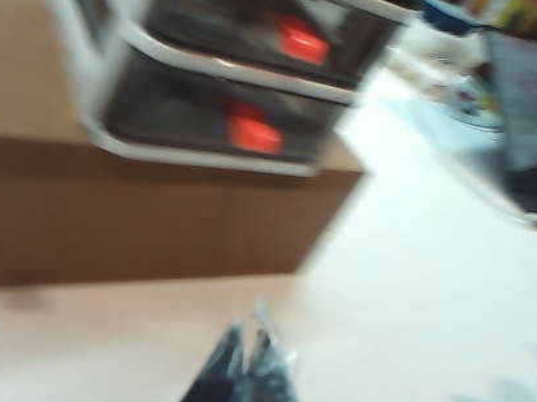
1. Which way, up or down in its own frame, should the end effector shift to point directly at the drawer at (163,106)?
down
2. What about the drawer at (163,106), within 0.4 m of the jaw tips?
yes
